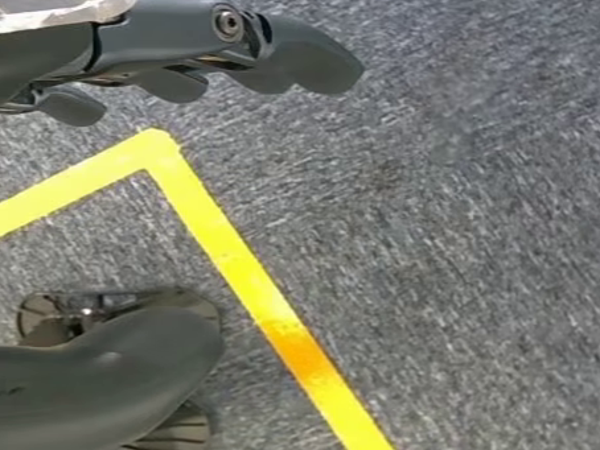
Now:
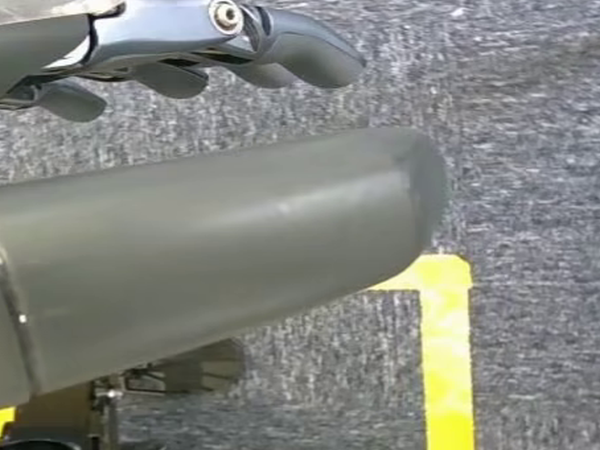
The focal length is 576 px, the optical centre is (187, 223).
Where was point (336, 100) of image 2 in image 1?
hidden
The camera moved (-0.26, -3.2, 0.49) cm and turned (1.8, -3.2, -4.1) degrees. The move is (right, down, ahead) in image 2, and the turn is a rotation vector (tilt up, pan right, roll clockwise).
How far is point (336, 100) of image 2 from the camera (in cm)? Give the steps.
Match in image 1: hidden, so can't triangulate
Estimated depth ≈ 52.4 cm
